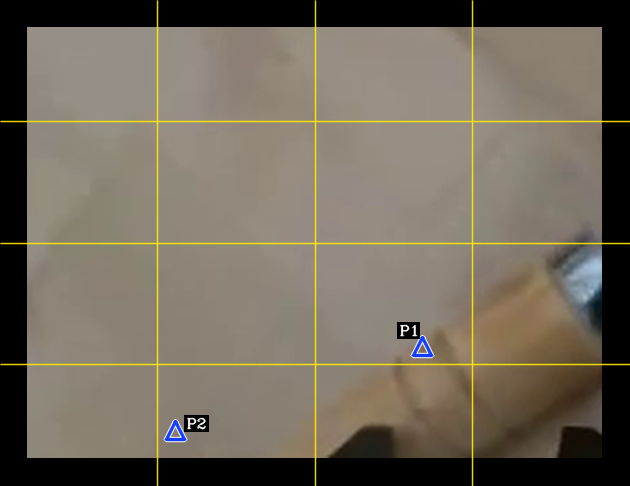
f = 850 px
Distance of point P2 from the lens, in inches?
5.3
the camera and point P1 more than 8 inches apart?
no
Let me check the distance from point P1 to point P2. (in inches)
1.9
